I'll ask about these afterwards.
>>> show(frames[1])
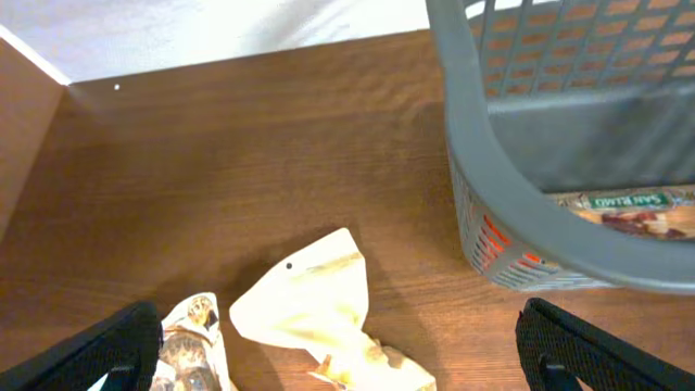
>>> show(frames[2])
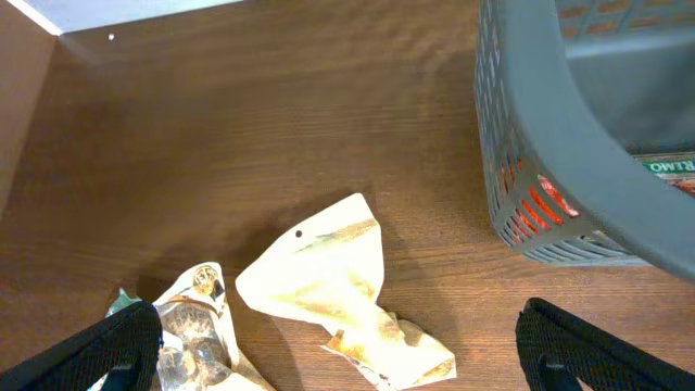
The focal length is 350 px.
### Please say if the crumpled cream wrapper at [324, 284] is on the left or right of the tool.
left

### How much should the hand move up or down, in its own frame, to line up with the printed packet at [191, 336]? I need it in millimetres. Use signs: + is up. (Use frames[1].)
-215

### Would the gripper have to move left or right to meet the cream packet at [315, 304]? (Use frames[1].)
left

